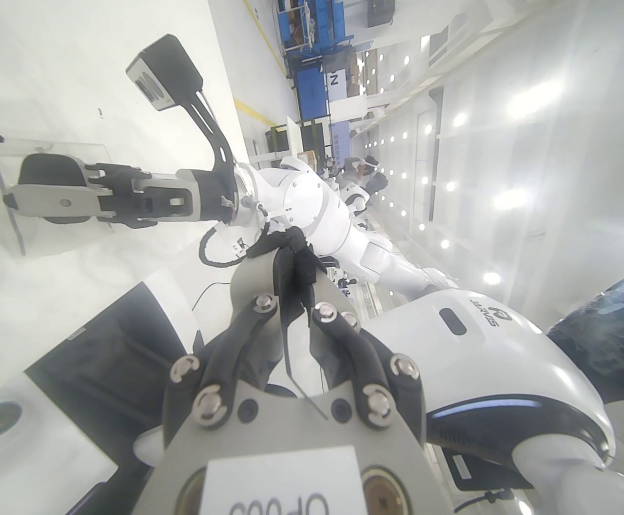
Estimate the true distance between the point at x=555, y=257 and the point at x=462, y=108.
about 3.459 m
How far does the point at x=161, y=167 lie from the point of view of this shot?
about 0.369 m
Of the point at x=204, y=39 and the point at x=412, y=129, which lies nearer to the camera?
the point at x=204, y=39
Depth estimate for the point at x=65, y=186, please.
about 0.171 m
